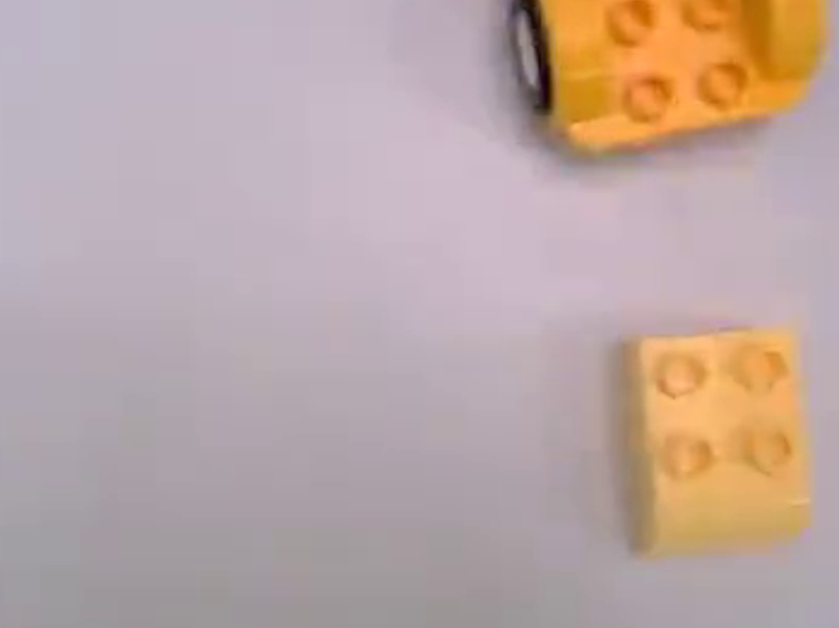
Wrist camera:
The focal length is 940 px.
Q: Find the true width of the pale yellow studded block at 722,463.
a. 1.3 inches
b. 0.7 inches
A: a.
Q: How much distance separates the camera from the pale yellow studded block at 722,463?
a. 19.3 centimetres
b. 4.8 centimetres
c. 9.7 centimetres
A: a.
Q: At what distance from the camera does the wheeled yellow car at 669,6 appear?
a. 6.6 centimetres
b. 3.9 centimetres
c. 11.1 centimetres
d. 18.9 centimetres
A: d.
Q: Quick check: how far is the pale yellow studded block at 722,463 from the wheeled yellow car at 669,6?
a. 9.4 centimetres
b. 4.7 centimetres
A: a.
